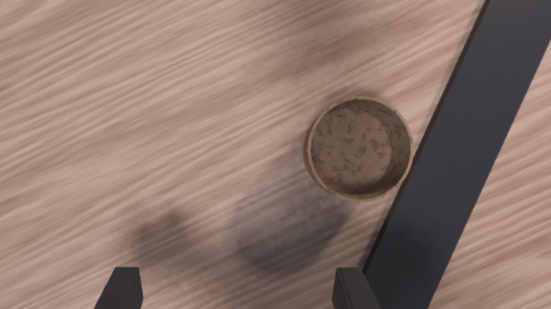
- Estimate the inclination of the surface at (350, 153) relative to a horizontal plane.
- approx. 0°
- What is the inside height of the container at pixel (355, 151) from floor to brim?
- approx. 0.6 inches
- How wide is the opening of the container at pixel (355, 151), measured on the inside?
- approx. 1.4 inches
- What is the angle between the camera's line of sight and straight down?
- approx. 7°
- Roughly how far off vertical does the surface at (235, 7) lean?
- approx. 90°
